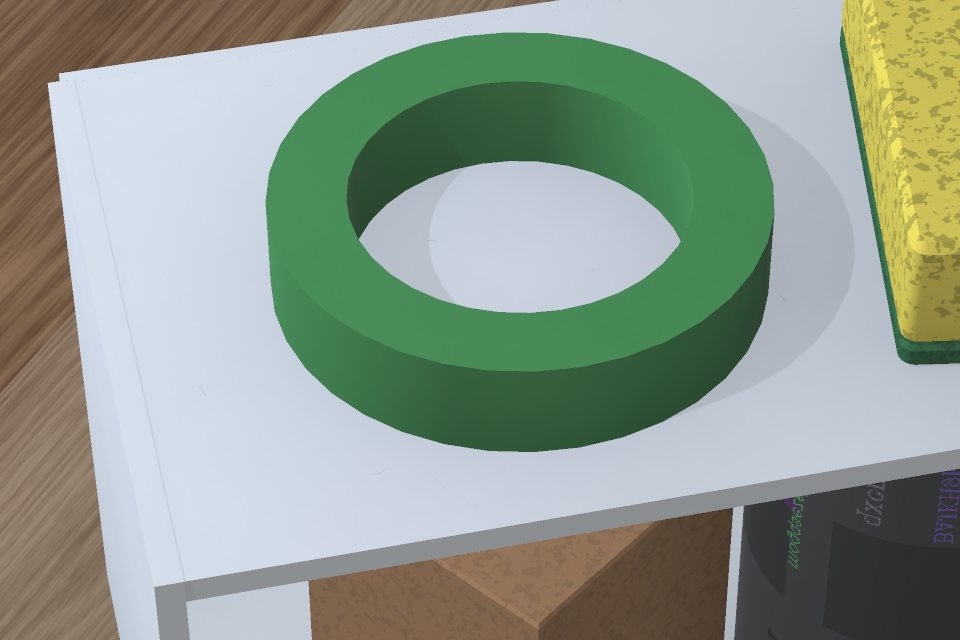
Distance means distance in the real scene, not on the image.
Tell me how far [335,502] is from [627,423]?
0.064 meters

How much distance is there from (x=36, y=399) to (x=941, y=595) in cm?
29.5

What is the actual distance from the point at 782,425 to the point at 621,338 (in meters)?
0.042

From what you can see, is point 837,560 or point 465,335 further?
point 837,560

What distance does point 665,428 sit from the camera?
72.1cm

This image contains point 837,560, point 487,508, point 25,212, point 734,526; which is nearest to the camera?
point 487,508

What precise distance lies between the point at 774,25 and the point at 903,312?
11.8 cm

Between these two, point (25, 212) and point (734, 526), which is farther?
point (25, 212)

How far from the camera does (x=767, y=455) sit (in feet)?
2.346

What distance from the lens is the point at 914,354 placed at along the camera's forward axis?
28.78 inches

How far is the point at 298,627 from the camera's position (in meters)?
0.903

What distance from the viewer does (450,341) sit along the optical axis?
2.316ft

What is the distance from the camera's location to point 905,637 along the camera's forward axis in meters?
0.815

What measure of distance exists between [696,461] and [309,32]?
1.371 m

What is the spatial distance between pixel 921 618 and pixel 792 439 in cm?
10.9

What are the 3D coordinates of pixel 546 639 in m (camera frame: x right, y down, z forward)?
(0.015, 0.074, 0.783)

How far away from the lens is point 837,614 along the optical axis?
818mm

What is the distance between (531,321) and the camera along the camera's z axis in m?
0.710

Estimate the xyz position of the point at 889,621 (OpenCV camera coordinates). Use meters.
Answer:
(0.098, 0.072, 0.812)

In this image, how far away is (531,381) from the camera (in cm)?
70.1

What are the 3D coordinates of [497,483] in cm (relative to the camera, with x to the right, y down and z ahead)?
(0.4, 3.4, 71.0)

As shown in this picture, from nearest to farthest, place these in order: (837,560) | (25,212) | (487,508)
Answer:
1. (487,508)
2. (837,560)
3. (25,212)
